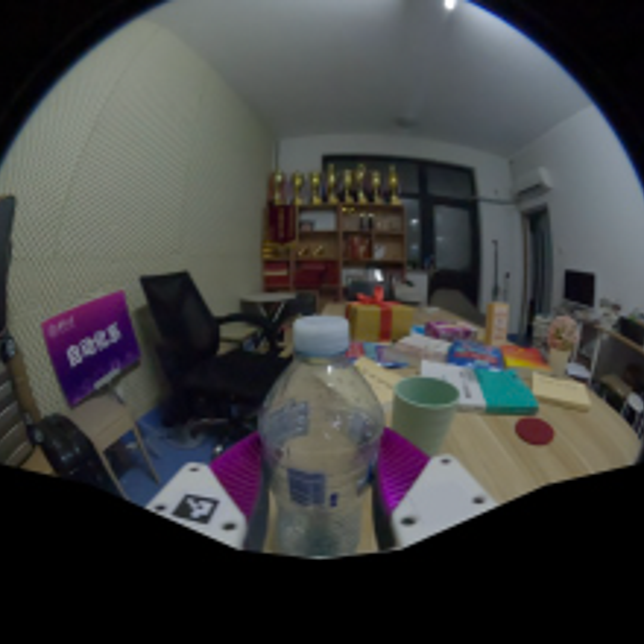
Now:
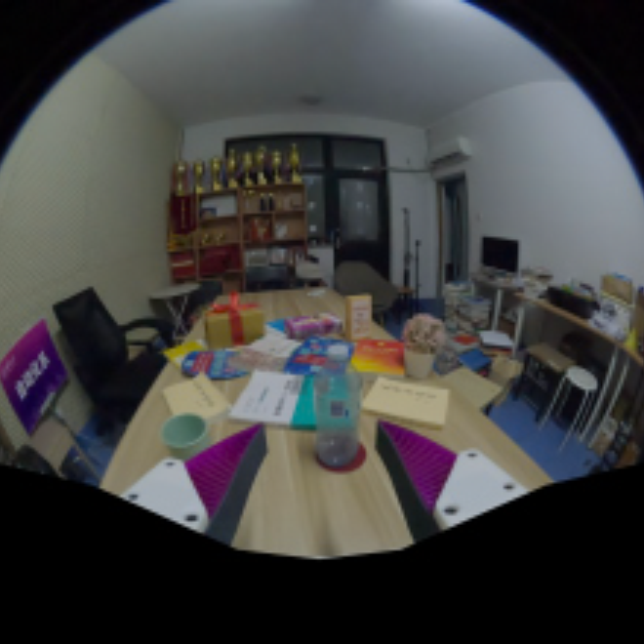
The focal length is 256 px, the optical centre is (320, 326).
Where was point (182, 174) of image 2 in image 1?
[280, 184]
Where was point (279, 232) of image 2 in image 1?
[378, 253]
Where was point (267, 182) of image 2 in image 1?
[367, 202]
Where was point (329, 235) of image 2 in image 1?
[424, 261]
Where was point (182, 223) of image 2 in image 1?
[280, 232]
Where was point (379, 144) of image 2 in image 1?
[468, 174]
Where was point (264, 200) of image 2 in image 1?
[364, 219]
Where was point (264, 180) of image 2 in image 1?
[364, 198]
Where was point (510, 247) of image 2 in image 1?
[587, 281]
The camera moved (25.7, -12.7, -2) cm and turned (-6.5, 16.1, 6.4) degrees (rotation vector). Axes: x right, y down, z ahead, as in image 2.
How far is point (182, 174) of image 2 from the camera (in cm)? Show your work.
Match in image 1: (280, 184)
Lens distortion: too large to triangulate
Depth ≈ 262.5 cm
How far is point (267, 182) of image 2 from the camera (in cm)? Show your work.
Match in image 1: (367, 202)
Lens distortion: too large to triangulate
Depth ≈ 297.4 cm
